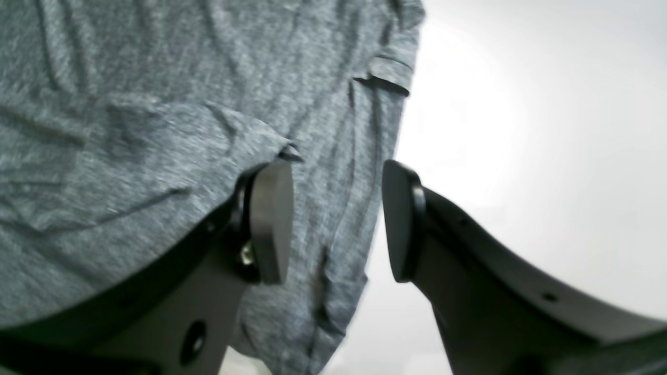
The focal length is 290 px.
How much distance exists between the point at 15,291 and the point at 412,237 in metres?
0.275

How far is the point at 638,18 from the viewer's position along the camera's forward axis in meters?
0.254

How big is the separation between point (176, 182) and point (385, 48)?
0.181m

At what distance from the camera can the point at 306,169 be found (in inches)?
8.32

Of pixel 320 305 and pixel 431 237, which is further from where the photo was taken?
pixel 320 305

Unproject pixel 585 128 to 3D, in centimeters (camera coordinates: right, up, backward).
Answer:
(21.2, 5.1, -24.0)

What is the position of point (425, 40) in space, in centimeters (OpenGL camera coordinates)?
(7.3, 11.8, -22.9)

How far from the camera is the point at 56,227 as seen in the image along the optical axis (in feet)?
0.654

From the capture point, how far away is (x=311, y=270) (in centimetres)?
20.4

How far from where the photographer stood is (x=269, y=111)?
0.214 m

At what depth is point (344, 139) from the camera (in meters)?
0.215

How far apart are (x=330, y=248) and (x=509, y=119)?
0.179 metres

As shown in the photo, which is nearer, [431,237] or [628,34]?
[431,237]

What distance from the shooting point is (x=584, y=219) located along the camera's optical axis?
23.5 centimetres

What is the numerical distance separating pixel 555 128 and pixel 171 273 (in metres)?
0.288

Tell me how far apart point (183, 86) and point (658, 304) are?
42.8 centimetres

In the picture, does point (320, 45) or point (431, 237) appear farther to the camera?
point (320, 45)

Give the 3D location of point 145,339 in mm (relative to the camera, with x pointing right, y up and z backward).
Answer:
(-33, -27, -50)

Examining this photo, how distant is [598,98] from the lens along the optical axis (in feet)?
0.796

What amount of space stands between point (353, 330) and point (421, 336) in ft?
0.176

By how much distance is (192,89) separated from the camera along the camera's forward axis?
0.212m
